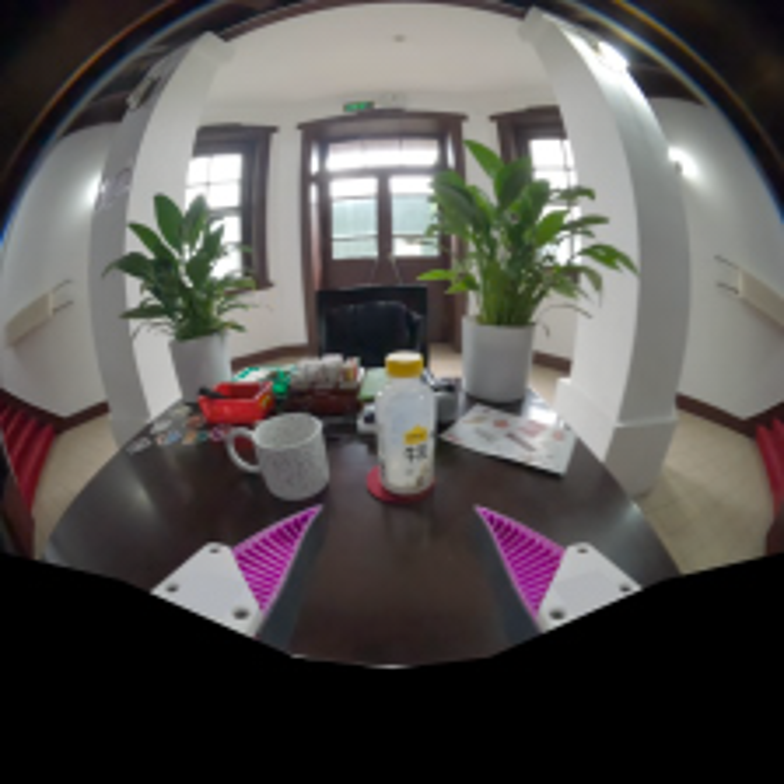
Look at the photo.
<question>The leafy green plant near x=180, y=292 or the yellow cap near x=400, y=362: which one is farther away from the camera?
a) the leafy green plant b) the yellow cap</question>
<answer>a</answer>
<question>How far is the white mug near x=288, y=463 from me, looking through this camera?
a) 6.9 centimetres b) 11.7 centimetres c) 19.9 centimetres d) 33.8 centimetres</question>
<answer>d</answer>
<question>Report the point-to-point distance between the leafy green plant near x=180, y=292 and the white mug near x=288, y=463.
a) 23.5 centimetres b) 48.4 centimetres c) 99.4 centimetres</question>
<answer>b</answer>
<question>To pick up the bottle near x=407, y=404, how wide is it across?
a) 24.0 centimetres b) 6.1 centimetres c) 12.1 centimetres</question>
<answer>b</answer>
